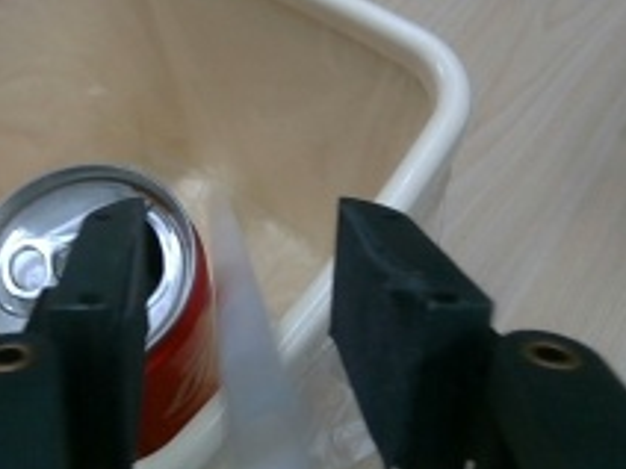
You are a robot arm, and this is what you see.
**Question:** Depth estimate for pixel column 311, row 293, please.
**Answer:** Approximately 14.2 centimeters.

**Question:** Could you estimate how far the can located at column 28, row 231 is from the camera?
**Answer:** That's 13.8 centimeters.

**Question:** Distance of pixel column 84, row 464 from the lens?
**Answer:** Somewhere near 7.5 centimeters.

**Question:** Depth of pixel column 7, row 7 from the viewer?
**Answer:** Depth: 20.3 centimeters.

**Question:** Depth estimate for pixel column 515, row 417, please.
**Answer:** The camera is 6.8 centimeters from pixel column 515, row 417.

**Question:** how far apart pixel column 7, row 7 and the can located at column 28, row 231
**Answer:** Estimated: 10.9 centimeters.

